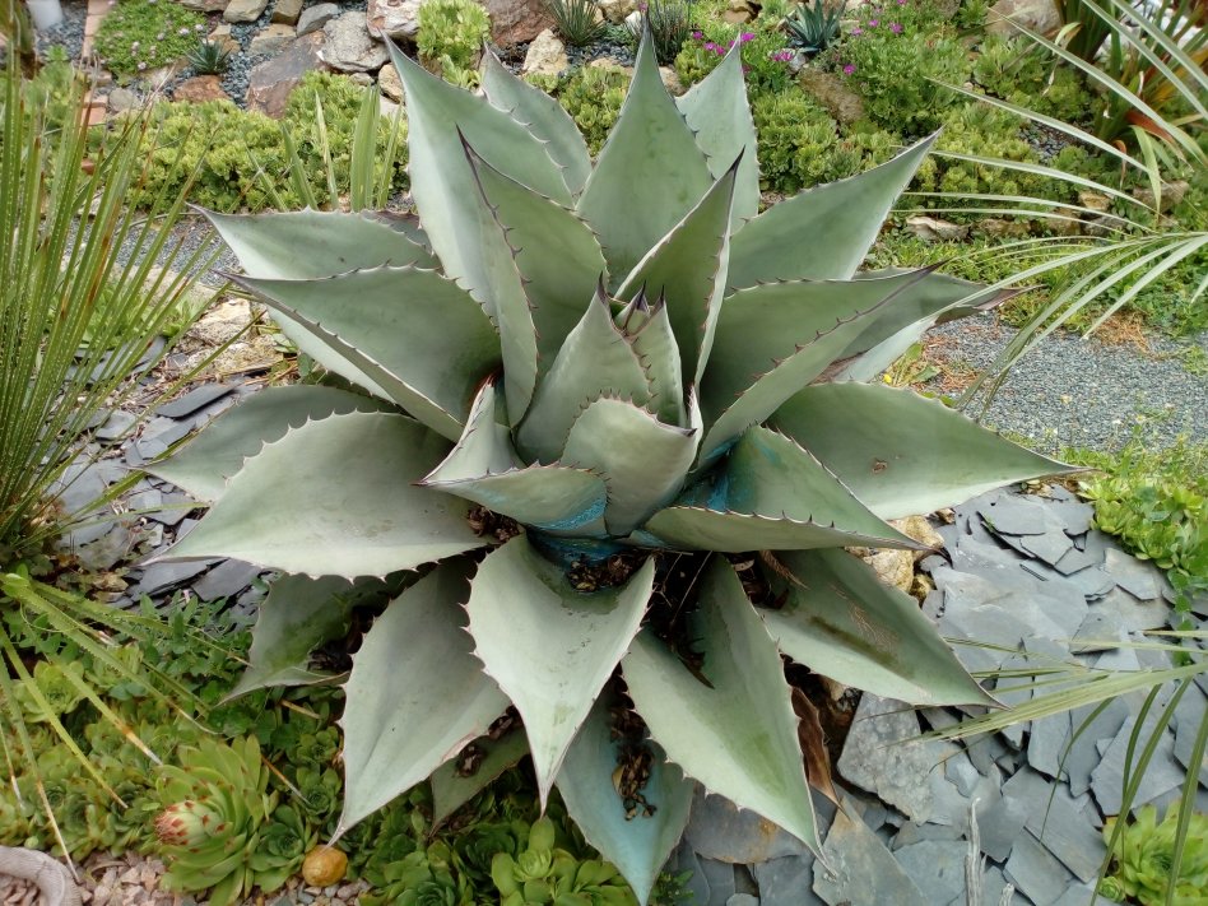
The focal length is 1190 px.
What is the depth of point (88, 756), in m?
1.417
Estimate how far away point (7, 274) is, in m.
1.350
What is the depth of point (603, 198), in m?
1.329
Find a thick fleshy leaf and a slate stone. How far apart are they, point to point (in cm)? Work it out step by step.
Thick fleshy leaf: at (337, 502), depth: about 121.6 cm
Slate stone: at (888, 756), depth: about 142.7 cm
Difference in the image plane: about 69.0 cm
Depth difference = 142.7 - 121.6 = 21.1 cm
Distance = sqrt(difference in the image plane^2 + depth difference^2) = sqrt(69.0^2 + 21.1^2) = 72.2 cm
